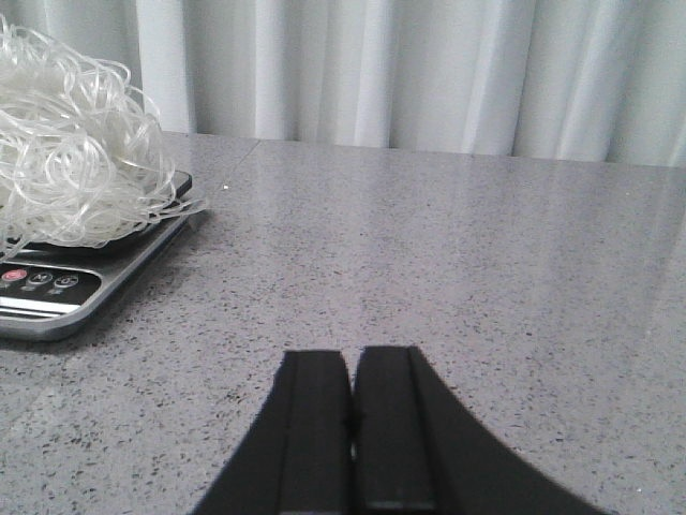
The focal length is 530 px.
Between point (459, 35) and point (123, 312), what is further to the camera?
point (459, 35)

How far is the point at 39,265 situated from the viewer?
298 mm

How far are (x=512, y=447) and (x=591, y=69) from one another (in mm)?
565

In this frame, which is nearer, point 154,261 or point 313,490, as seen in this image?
point 313,490

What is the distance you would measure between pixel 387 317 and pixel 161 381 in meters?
0.131

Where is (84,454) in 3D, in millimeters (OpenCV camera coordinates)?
(-101, 83, 210)

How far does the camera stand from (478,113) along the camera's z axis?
676 millimetres

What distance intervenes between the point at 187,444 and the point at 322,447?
0.530 feet

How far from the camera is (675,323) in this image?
0.328 metres

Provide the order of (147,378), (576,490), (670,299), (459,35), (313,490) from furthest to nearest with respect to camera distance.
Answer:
1. (459,35)
2. (670,299)
3. (147,378)
4. (576,490)
5. (313,490)

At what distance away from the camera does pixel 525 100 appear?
689 millimetres

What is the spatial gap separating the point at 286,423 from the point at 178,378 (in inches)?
7.39

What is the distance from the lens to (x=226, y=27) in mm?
677

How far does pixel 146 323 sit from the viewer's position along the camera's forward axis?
0.966 ft

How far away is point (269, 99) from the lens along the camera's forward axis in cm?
68.1

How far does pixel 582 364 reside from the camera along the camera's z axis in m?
0.284

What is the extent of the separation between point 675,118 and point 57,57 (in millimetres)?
686

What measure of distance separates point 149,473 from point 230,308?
0.120m

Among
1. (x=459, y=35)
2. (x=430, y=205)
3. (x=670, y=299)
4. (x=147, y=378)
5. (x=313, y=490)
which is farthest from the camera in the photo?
(x=459, y=35)

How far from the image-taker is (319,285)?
34.4 cm

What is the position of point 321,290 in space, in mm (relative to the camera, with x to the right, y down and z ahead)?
(-12, 29, 340)

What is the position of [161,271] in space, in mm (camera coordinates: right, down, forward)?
(-118, 18, 349)

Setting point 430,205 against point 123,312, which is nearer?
point 123,312
